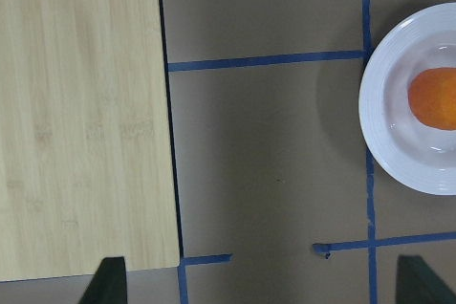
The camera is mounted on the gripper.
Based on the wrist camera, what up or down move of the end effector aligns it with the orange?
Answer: In the end effector frame, the vertical misalignment between the approach axis and the orange is 3.7 centimeters up.
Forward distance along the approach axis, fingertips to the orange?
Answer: Ignoring sideways offset, the orange is ahead of the fingertips along the tool axis by 31.7 centimeters.
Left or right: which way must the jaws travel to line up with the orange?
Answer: Relative to the gripper, the orange is on the right.
